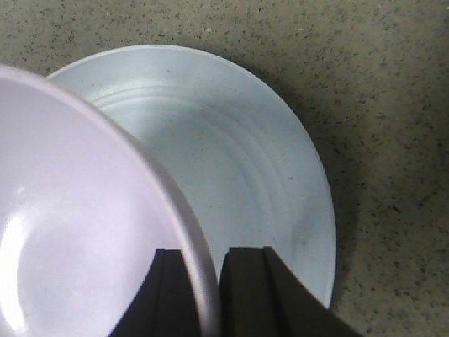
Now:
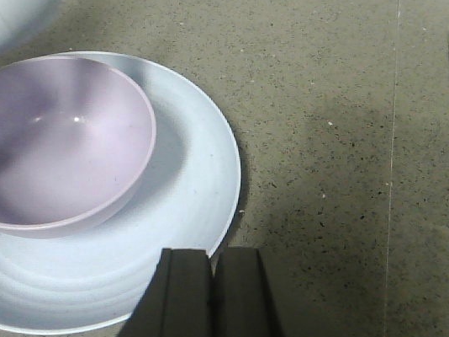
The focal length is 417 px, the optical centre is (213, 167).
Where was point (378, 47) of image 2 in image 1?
out of view
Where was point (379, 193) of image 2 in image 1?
out of view
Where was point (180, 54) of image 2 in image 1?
[243, 12]
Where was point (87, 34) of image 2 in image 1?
[121, 11]
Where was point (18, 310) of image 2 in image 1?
out of view
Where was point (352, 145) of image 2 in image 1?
out of view
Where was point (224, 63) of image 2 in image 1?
[310, 12]
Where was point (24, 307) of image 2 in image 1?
out of view
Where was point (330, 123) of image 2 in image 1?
out of view
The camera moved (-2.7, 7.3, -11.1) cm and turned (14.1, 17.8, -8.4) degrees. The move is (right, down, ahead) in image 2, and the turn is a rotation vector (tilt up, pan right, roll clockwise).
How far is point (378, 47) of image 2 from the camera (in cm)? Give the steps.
Same point in image 1: out of view, so can't triangulate
Depth by eye ≈ 42.9 cm
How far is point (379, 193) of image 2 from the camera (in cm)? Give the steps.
Same point in image 1: out of view, so can't triangulate
Depth by eye ≈ 32.6 cm
